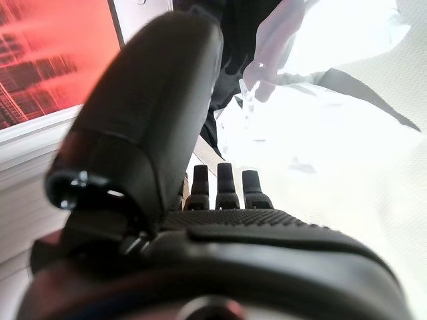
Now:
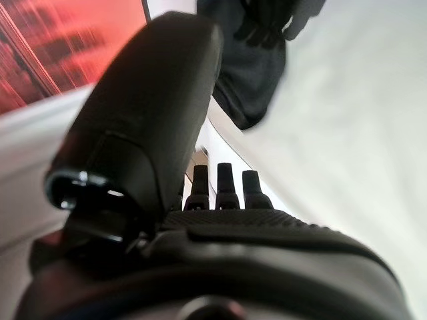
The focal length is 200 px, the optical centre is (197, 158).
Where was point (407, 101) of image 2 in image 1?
[373, 138]
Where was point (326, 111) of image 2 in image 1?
[299, 144]
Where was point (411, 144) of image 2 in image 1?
[379, 177]
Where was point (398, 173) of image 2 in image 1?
[371, 204]
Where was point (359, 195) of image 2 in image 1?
[337, 223]
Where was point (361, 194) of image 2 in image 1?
[339, 223]
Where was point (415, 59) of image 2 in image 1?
[377, 101]
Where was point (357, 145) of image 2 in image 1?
[330, 177]
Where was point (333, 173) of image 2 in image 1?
[310, 202]
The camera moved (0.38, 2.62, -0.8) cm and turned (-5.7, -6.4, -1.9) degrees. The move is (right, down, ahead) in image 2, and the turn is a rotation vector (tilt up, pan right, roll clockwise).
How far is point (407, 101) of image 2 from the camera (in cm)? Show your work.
In image 1: (373, 138)
Lens distortion: small
Without the rotation = (373, 138) rotated by (5.7, 6.4, 1.9) degrees = (421, 121)
Disparity in y = 121 − 101 = 20 px
Pixels from centre = 121 − 158 = -37 px
Depth = (focal length × move down − pixels from centre × move ahead) / disparity = (200 × 2.62 − (-37) × (-0.8)) / 20 = (524 − 29.6) / 20 = 494.4 / 20 = 24.7 cm
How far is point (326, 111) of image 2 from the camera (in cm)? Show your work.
In image 1: (299, 144)
Lens distortion: small
Without the rotation = (299, 144) rotated by (5.7, 6.4, 1.9) degrees = (331, 126)
Disparity in y = 126 − 111 = 15 px
Pixels from centre = 126 − 158 = -32 px
Depth = (focal length × move down − pixels from centre × move ahead) / disparity = (200 × 2.62 − (-32) × (-0.8)) / 15 = (524 − 25.6) / 15 = 498.4 / 15 = 33.2 cm
